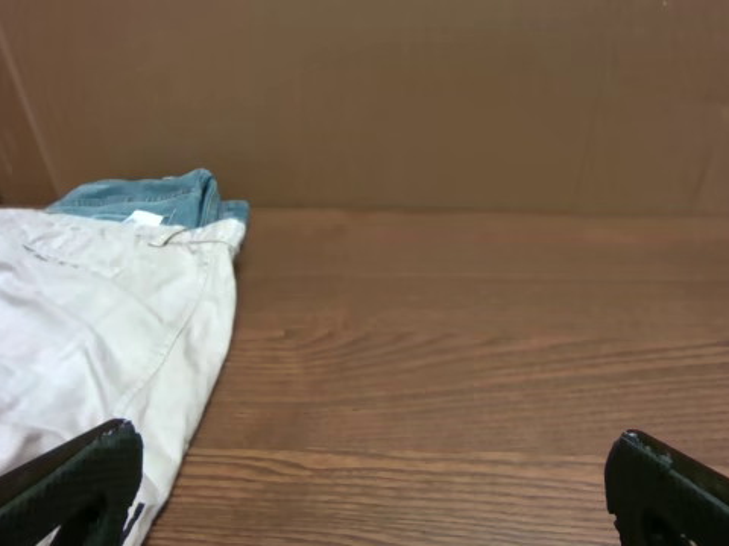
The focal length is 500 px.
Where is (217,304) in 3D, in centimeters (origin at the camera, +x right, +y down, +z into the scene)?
(-12.0, 2.6, 40.9)

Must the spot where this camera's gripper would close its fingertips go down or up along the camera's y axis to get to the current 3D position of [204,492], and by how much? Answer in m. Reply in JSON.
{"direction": "down", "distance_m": 0.091}

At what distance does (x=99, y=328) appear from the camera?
0.355 m

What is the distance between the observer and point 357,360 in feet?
1.249

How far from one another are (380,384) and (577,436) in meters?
0.136

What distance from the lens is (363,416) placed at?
0.331m

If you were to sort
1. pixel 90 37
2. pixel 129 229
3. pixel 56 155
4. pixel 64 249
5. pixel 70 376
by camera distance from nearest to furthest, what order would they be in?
1. pixel 70 376
2. pixel 64 249
3. pixel 129 229
4. pixel 90 37
5. pixel 56 155

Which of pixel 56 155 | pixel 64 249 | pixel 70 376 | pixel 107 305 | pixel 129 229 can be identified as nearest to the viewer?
pixel 70 376

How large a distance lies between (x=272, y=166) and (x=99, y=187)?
0.202 metres

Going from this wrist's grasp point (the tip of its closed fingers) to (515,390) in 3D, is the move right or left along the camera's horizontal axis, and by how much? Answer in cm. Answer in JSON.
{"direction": "right", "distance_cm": 10.6}

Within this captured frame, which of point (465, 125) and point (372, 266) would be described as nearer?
point (372, 266)

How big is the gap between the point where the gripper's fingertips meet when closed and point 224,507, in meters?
0.218

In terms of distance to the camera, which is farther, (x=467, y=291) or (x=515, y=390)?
(x=467, y=291)

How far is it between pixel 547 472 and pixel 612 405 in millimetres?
81

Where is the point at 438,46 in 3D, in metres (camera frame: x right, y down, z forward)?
(0.080, -0.245, 0.529)

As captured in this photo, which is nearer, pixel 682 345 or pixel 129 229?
pixel 682 345

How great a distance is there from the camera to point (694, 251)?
52.5 cm

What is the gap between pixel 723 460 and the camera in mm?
292

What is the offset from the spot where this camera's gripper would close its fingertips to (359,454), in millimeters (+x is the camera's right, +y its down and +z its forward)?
(-5, 78, 208)

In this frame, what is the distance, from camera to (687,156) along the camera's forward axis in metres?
0.566

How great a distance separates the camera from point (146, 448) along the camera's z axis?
288 millimetres

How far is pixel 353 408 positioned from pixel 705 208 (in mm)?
534

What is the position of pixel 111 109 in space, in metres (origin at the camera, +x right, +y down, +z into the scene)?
(-0.305, -0.197, 0.601)

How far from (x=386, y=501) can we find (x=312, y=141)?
436mm

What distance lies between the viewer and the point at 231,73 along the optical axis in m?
0.564

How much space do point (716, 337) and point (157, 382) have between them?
1.420 feet

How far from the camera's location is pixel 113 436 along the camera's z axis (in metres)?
0.087
